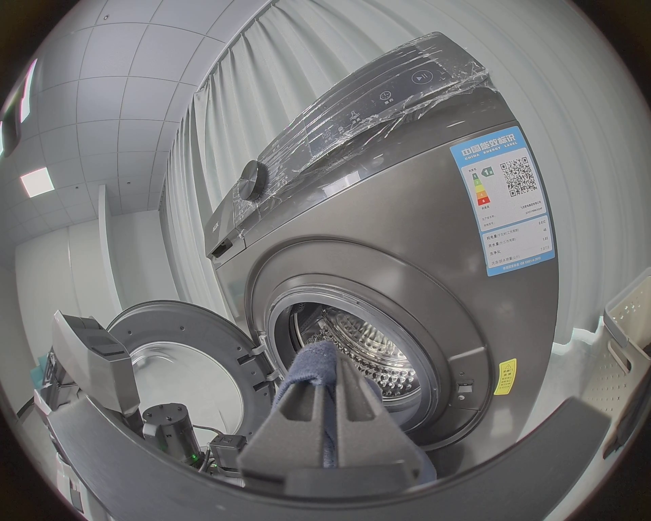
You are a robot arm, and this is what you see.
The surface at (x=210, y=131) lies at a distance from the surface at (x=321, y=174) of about 63.4 inches.
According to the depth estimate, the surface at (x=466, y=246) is 4.8 inches from the camera.
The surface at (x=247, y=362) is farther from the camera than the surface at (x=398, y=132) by 8.3 inches.
